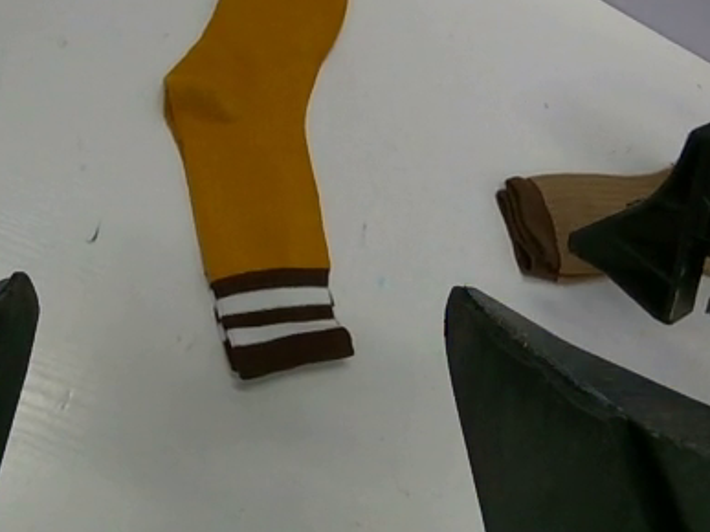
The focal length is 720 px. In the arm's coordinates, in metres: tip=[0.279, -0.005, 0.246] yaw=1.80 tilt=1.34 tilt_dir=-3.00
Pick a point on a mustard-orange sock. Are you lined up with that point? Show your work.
Mustard-orange sock: at (239, 90)
Spot straight below the gripper: (77, 439)
Offset right in the picture ~ 0.070 m
Offset up in the picture ~ 0.213 m
Picture right, in the arm's axes = (cos(yaw), sin(yaw)) = (cos(1.80), sin(1.80)) = (-0.227, 0.974)
Picture up, in the arm's axes = (-sin(yaw), cos(yaw)) = (-0.974, -0.227)
Move = offset right * picture right + offset up * picture up = 0.070 * (-0.227, 0.974) + 0.213 * (-0.974, -0.227) = (-0.223, 0.020) m
New position = tip + move = (0.279, -0.005) + (-0.223, 0.020) = (0.056, 0.015) m
Length of the move = sqrt((-0.223)**2 + 0.020**2) = 0.224 m
Lined up (within 0.02 m)? 0.224 >= 0.02, so no
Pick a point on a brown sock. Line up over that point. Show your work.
Brown sock: at (545, 208)
Spot straight below the gripper: (77, 439)
Offset right in the picture ~ 0.296 m
Offset up in the picture ~ 0.172 m
Picture right, in the arm's axes = (cos(yaw), sin(yaw)) = (cos(1.80), sin(1.80)) = (-0.227, 0.974)
Picture up, in the arm's axes = (-sin(yaw), cos(yaw)) = (-0.974, -0.227)
Move = offset right * picture right + offset up * picture up = 0.296 * (-0.227, 0.974) + 0.172 * (-0.974, -0.227) = (-0.235, 0.249) m
New position = tip + move = (0.279, -0.005) + (-0.235, 0.249) = (0.044, 0.244) m
Length of the move = sqrt((-0.235)**2 + 0.249**2) = 0.342 m
Lined up before the move (within 0.02 m)? 0.342 >= 0.02, so no
